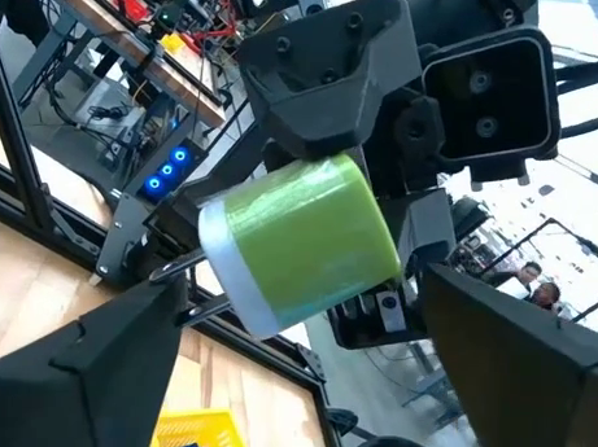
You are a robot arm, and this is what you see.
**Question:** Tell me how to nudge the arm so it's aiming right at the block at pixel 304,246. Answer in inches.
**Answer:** left by 0.1 inches / up by 0.6 inches

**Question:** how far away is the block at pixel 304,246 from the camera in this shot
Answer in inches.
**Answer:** around 3.7 inches

